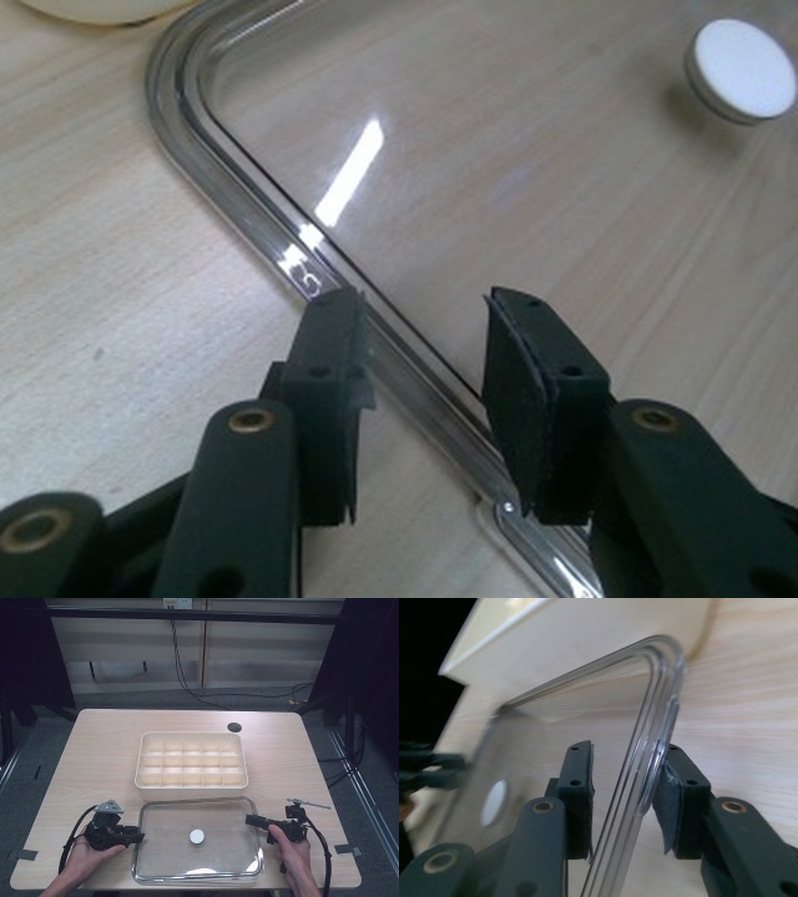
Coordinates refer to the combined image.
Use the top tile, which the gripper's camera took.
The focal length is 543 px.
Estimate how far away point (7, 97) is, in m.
0.115
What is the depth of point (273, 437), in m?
0.065
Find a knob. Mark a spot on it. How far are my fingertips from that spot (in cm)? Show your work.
Where the fingertips would meet: pixel (418, 335), depth ≈ 11.4 cm
Knob: pixel (742, 67), depth ≈ 17.1 cm
Forward = object depth − fingertip depth = 17.1 − 11.4 = 5.7 cm
Right of the fingertips ≈ 10.8 cm
Down from the fingertips ≈ -8.1 cm
Total distance = √(forward² + right² + down²) = √(5.7² + 10.8² + (-8.1)²) = 14.7 cm
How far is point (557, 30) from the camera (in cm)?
17.9
